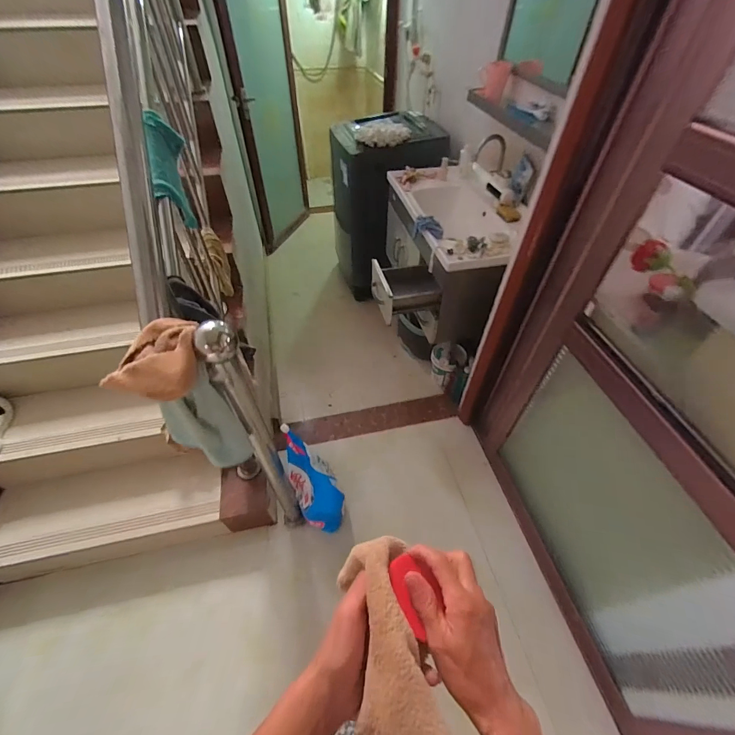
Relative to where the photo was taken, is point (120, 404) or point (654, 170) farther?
point (120, 404)

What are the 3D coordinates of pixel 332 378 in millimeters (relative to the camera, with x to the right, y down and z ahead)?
(-186, 60, 1895)

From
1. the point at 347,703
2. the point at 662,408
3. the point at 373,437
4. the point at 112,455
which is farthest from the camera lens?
the point at 373,437

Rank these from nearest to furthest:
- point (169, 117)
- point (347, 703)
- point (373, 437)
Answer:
point (347, 703), point (169, 117), point (373, 437)

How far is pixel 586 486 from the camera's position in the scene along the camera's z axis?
1.088 meters

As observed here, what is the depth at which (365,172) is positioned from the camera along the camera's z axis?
5.738 feet

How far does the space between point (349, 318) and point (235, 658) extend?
1.632m

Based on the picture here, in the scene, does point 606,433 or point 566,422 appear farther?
point 566,422

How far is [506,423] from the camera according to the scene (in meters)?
1.345

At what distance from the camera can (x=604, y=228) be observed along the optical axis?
2.567 ft

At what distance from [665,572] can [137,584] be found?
1.635 meters

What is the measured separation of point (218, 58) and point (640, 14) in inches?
75.91

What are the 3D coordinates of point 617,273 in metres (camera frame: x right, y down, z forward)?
(0.667, -0.250, 0.943)

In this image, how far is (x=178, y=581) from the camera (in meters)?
1.287

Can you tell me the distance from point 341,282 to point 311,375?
31.48 inches

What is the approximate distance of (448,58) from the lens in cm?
171.9

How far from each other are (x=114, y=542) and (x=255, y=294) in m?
1.145

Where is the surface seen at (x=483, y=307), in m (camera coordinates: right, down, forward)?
(0.503, -0.259, 1.535)

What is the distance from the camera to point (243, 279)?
1.538 m

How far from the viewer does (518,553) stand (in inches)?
51.47

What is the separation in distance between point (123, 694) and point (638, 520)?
1.590m

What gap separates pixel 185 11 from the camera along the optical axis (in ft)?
4.901

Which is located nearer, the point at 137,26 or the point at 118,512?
the point at 137,26
